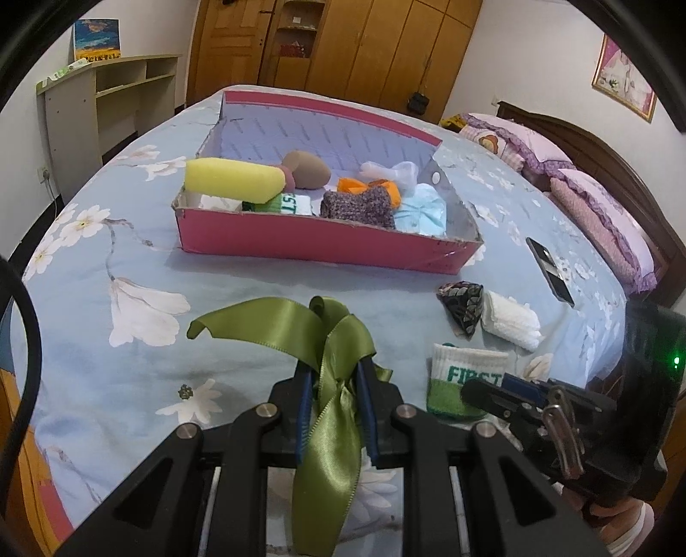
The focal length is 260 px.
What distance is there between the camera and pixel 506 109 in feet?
4.85

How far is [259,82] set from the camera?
227.8cm

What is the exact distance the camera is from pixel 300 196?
211 mm

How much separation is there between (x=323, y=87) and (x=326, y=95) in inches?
4.21

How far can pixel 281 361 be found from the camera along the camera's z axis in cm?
15.8

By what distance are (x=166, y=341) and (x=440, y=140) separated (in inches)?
14.21

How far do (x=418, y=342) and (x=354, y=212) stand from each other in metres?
0.12

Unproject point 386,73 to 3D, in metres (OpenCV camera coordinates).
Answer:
(0.579, -2.330, 2.019)

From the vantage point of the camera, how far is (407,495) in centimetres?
5.0

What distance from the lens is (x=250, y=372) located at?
0.15 meters

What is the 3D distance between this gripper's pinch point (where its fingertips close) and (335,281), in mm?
91

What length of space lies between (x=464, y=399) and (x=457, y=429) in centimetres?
9.9

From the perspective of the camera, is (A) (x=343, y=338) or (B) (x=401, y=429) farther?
(A) (x=343, y=338)

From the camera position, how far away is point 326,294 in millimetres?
200

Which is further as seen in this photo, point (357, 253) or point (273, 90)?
point (273, 90)

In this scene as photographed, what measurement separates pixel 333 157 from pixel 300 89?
108.24 inches

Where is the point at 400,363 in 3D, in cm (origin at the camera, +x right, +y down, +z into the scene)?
(4.9, 5.1, 18.0)

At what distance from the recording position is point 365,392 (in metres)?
0.09

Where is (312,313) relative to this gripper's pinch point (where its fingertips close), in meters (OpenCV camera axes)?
(-0.008, -0.026, -0.015)

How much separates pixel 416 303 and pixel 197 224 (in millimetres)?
187

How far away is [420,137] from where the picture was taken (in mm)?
278

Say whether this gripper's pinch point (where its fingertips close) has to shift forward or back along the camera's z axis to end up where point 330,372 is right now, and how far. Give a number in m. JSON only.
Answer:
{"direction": "back", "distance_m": 0.024}

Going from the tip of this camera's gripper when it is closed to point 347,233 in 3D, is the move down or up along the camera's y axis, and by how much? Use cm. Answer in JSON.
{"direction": "up", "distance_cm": 7.9}

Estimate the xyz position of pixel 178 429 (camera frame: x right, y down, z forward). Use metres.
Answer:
(-0.048, 0.043, 0.064)

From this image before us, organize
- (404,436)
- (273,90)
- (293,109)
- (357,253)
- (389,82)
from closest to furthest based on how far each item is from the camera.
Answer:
(404,436)
(357,253)
(293,109)
(273,90)
(389,82)

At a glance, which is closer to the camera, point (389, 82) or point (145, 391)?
point (145, 391)

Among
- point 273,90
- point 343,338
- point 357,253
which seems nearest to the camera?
point 343,338
